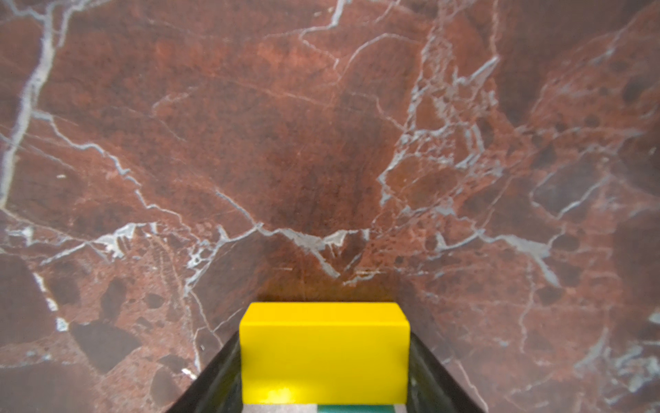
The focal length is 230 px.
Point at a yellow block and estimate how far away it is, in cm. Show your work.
Position in the image: (324, 353)
Edge pixels: (241, 353), (408, 353)
Size in pixels = 408 - 241 = 167 px
Actual size ≈ 5.9 cm
Depth = focal length · actual size / size in pixels = 230 · 5.9 / 167 = 8.1 cm
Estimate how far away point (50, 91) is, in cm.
9.6
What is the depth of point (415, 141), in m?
0.09
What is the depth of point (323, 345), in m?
0.08
